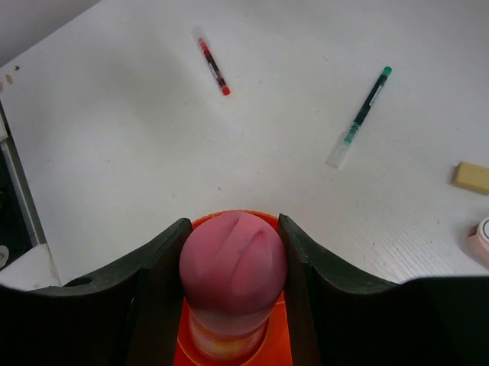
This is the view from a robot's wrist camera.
The red pen @ (204, 47) is located 14 inches from the end effector's fingertips.
